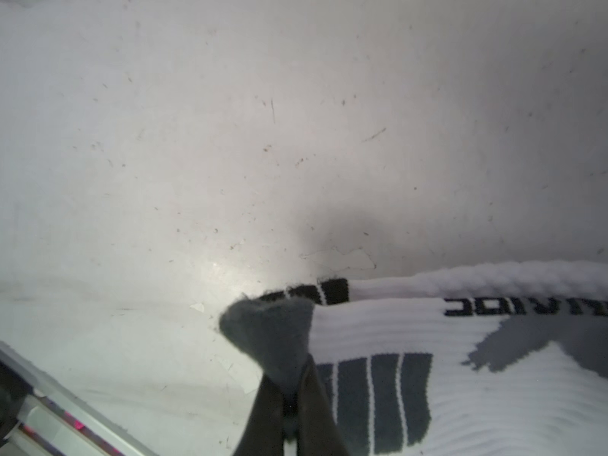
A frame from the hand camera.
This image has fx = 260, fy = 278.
**What's the camera's distance to pixel <209, 140> in metres? Roughly is fine. Digits only.**
0.14

**At what distance from the camera does pixel <366, 167> appear in metres? Roughly is fine. Digits only.**
0.14

**Can you see whether pixel <98, 268> or pixel <471, 66> is farther from the camera?**
pixel <98, 268>

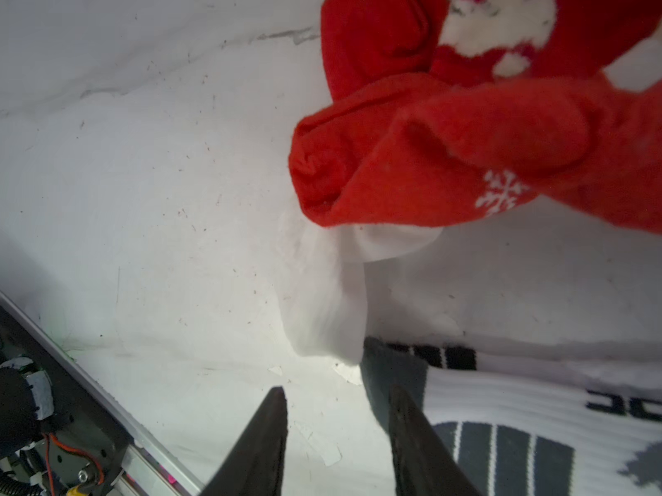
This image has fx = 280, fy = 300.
**What's the camera's distance to pixel <534, 424> in metres? Roughly is fine. Digits only.**
0.11

**At what distance from the camera does pixel <187, 239> appear in metres? Roughly is fine. Digits only.**
0.18

**Can you see whether pixel <188, 476> or pixel <322, 149> is farther from the camera?**
pixel <188, 476>

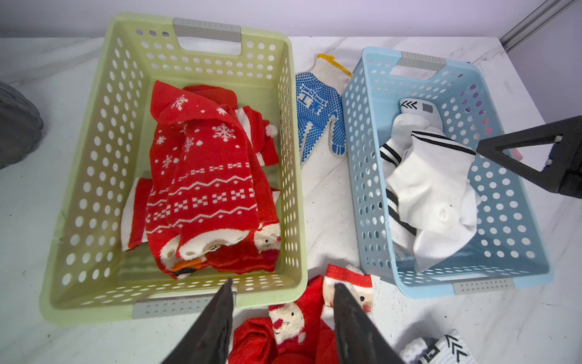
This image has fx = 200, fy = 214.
**What's the camera's distance to pixel <202, 344> in metres? Roughly is fine. Digits only.**
0.06

**At what distance from the camera does pixel <167, 110> appear in metres? Roughly is fine. Digits only.**
0.20

**Can you see whether pixel <226, 193> or pixel <236, 70> is farther from the camera?**
pixel <236, 70>

